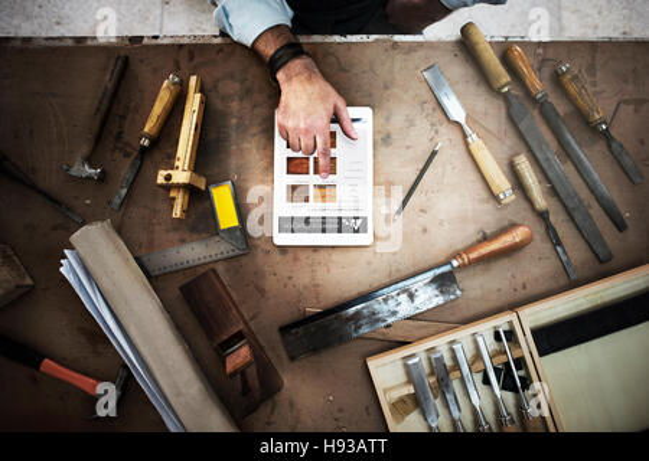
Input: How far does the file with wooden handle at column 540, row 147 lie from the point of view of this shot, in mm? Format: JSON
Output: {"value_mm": 686}
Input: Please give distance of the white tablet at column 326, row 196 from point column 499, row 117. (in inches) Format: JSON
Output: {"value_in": 12.9}
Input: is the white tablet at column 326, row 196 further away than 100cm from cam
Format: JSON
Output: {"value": false}
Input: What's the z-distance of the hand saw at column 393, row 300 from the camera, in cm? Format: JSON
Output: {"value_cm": 66.8}
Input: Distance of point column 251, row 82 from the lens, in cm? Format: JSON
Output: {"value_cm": 70.5}
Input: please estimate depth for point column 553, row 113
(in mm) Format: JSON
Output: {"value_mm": 687}
